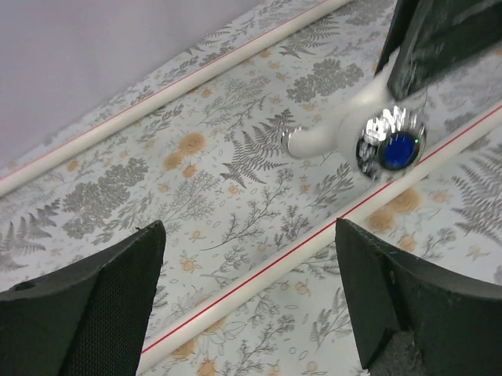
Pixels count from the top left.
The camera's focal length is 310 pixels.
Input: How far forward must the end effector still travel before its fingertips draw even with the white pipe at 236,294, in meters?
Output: For the fingertips to be even with the white pipe at 236,294, the arm must advance 0.043 m.
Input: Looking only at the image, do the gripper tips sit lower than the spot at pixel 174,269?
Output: No.
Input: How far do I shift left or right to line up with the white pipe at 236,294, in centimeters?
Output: The off-center distance of the white pipe at 236,294 from the gripper centerline is 1.8 cm to the left.
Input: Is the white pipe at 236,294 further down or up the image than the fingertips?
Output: In the image, the white pipe at 236,294 appears further down.
